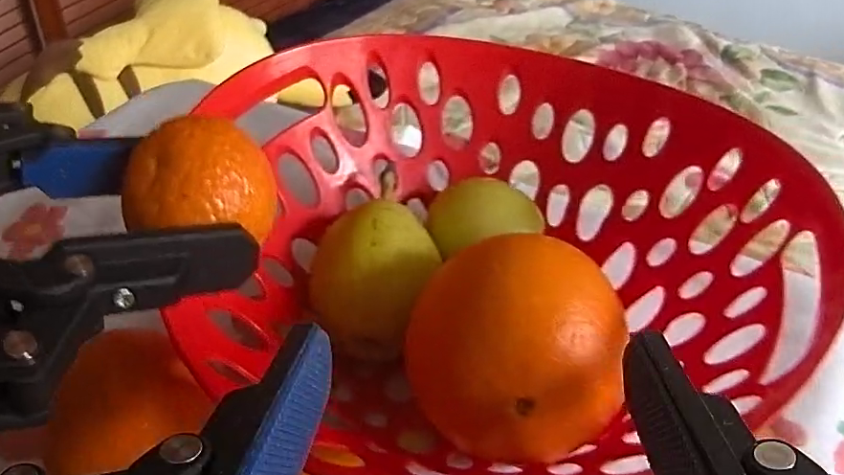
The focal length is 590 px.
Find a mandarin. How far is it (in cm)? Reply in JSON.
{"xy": [516, 335], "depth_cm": 17.0}
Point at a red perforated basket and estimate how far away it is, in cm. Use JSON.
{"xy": [701, 214], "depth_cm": 24.4}
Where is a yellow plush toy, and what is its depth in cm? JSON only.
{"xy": [181, 33], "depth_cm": 62.3}
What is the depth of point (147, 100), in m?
0.429
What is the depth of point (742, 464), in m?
0.072
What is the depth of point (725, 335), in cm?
19.7
